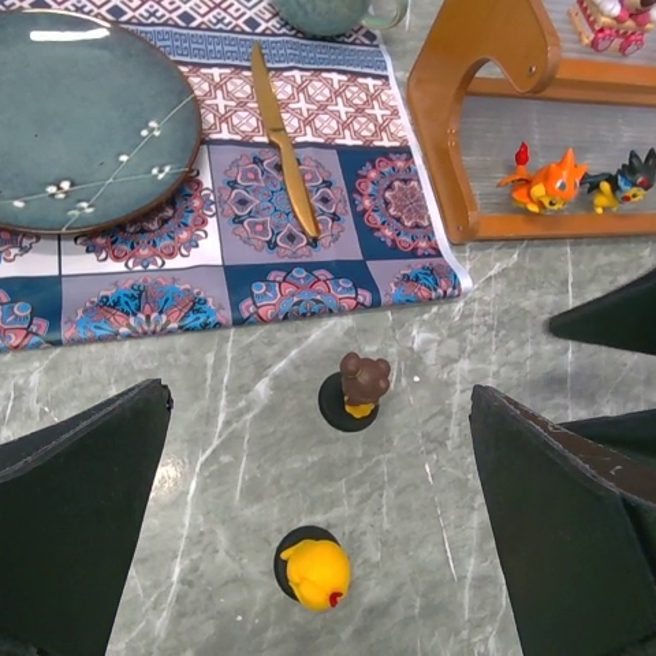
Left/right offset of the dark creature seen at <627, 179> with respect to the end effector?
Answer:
Roughly 25.8 cm to the right.
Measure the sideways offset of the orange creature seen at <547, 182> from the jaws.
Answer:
17.4 cm to the right, approximately.
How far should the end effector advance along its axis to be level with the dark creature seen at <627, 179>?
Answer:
About 32.7 cm along the axis.
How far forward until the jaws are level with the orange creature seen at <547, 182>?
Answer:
That'd be 29.8 cm.
